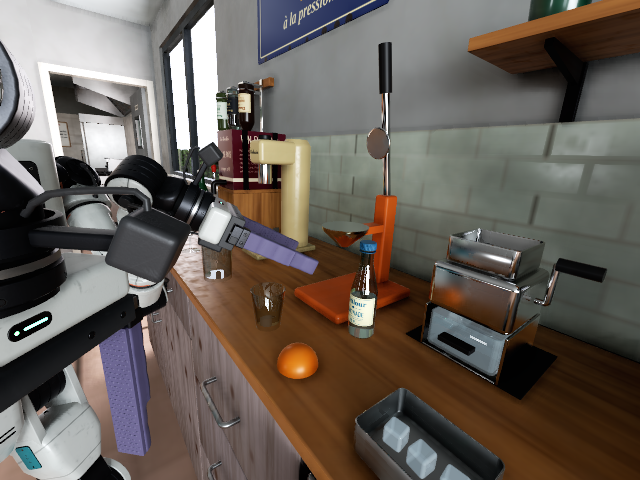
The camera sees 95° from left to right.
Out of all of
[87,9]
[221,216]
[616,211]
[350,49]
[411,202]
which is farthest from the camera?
[87,9]

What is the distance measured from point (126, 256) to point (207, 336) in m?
0.67

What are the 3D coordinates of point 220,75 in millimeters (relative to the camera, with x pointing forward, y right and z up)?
(2025, -683, 1129)

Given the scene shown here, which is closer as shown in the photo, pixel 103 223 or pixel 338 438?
pixel 338 438

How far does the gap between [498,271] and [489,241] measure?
0.14 meters

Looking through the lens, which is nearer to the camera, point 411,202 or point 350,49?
point 411,202

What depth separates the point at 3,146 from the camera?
13.8cm

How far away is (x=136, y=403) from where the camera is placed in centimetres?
23.2

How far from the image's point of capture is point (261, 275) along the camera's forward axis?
0.91 metres

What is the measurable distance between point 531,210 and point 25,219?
0.83 metres

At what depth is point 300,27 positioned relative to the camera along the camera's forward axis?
126.5cm

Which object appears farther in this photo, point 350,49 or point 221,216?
point 350,49

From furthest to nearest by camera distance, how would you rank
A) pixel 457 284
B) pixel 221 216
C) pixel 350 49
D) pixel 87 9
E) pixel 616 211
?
1. pixel 87 9
2. pixel 350 49
3. pixel 616 211
4. pixel 457 284
5. pixel 221 216

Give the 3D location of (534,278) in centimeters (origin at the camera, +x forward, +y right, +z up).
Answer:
(49.3, 35.9, -6.4)

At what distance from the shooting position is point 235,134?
3.893 ft

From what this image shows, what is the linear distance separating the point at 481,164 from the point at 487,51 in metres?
0.28

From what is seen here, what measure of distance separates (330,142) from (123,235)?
1163 mm

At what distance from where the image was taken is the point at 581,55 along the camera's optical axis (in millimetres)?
542

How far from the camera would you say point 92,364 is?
1.81 metres

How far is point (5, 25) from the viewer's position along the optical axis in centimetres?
283.1

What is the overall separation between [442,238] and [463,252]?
361 mm

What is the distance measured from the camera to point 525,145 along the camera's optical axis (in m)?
0.68

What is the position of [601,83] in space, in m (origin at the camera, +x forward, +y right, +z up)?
(0.570, 0.543, 0.302)
